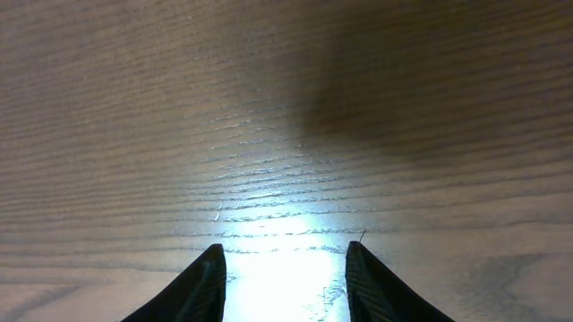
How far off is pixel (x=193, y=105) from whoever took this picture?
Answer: about 16.0 centimeters
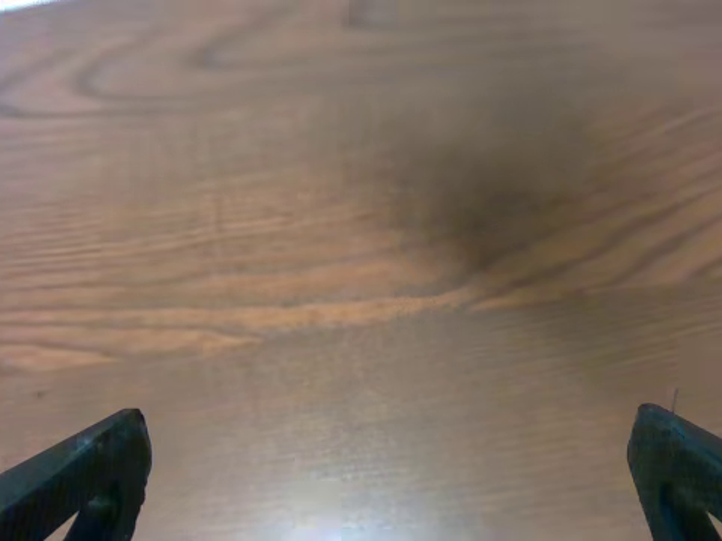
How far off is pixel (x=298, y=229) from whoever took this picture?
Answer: about 35.2 centimeters
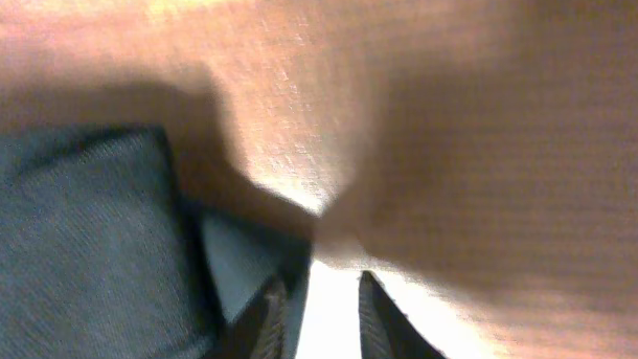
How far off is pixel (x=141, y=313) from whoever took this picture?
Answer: about 10.7 centimeters
